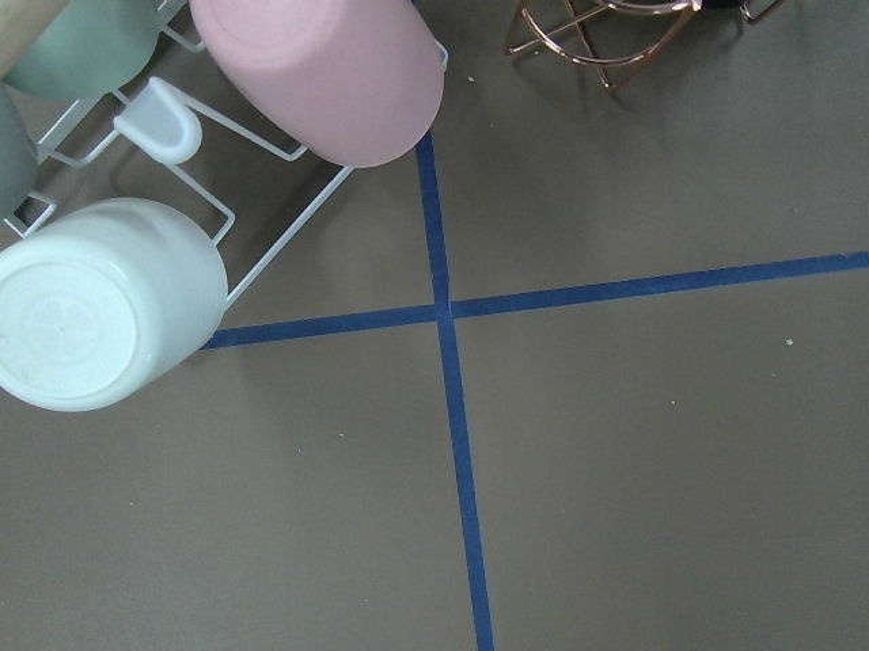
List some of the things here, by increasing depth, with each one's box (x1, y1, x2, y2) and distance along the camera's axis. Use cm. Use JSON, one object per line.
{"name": "white mug", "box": [0, 198, 228, 411], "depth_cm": 19.5}
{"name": "white wire dish rack", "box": [4, 0, 353, 308], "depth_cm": 19.6}
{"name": "pink mug", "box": [190, 0, 444, 167], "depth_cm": 21.9}
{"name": "green mug", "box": [5, 0, 160, 100], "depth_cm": 24.5}
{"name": "copper wire stand", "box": [502, 0, 783, 94], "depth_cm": 35.0}

